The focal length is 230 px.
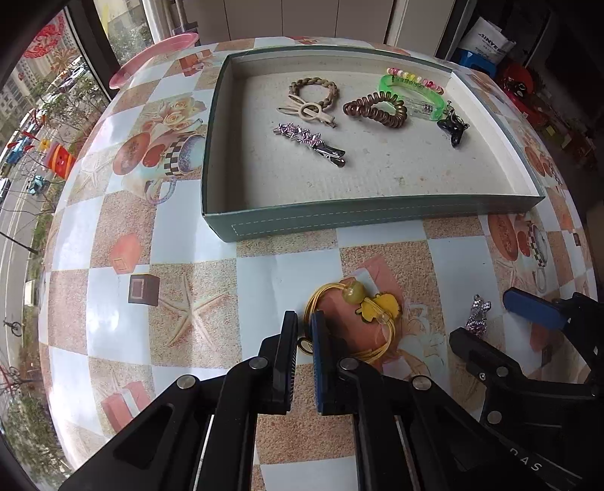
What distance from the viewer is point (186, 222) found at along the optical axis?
143 millimetres

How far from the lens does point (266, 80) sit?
0.196 metres

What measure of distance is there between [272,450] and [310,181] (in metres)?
0.175

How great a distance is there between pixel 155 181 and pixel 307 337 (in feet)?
0.528

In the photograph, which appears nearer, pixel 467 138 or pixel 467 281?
pixel 467 281

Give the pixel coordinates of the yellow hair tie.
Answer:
(353, 313)

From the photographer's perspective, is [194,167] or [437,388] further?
[194,167]

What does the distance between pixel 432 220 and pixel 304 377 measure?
13.7 centimetres

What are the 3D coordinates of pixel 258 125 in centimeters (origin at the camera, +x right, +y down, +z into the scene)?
(-3.8, -11.0, 16.9)

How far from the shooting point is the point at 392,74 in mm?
181

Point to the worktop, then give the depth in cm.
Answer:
[188, 302], 12.8 cm

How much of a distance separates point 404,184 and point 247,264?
124mm

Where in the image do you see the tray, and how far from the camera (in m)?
[377, 217], 0.134 m

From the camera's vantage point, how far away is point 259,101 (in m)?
0.181

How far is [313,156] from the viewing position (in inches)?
6.27

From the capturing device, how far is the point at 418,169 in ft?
0.523

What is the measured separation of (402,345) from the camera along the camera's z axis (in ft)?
0.409

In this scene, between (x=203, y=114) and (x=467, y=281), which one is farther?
(x=203, y=114)

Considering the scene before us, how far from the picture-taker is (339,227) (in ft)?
0.477

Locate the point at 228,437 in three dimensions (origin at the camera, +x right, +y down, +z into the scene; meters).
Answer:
(-0.019, 0.045, 0.044)
